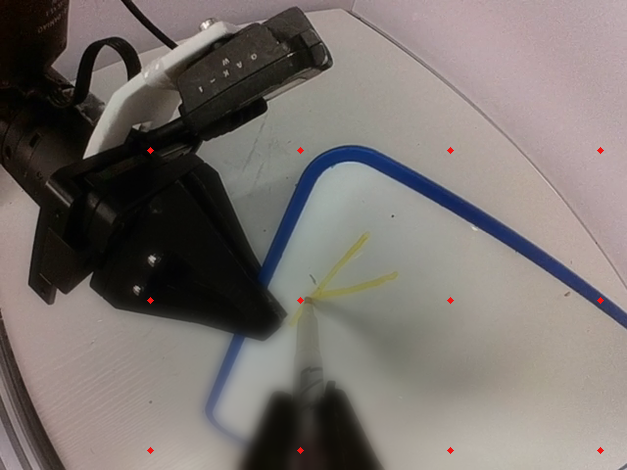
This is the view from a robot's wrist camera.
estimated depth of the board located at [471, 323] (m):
0.122
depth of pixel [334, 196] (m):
0.117
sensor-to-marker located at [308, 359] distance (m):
0.105
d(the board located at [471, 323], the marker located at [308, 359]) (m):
0.068
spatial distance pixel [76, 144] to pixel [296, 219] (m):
0.099
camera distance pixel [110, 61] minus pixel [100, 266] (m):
0.289
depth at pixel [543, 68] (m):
0.405
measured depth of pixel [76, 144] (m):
0.116
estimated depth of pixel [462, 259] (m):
0.112
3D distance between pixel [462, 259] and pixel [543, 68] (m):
0.519
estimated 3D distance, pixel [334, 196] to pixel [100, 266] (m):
0.098
